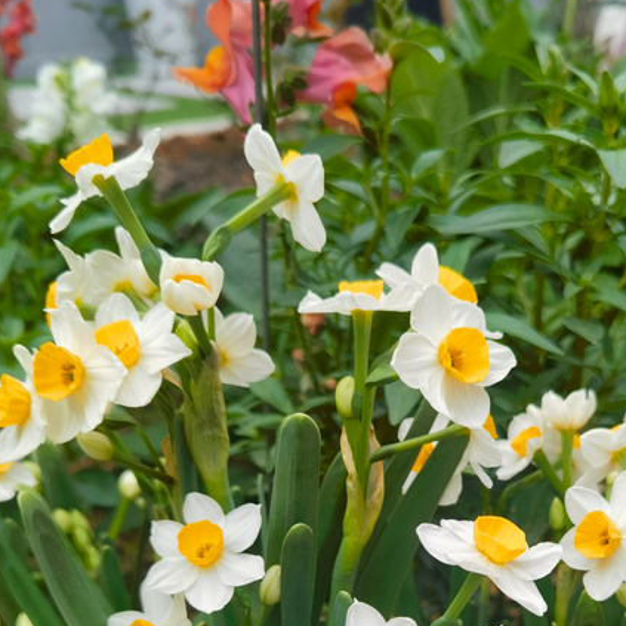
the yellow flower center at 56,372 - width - 1.4 cm
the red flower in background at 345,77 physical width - 3.4 cm
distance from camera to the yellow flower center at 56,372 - 31.9 cm
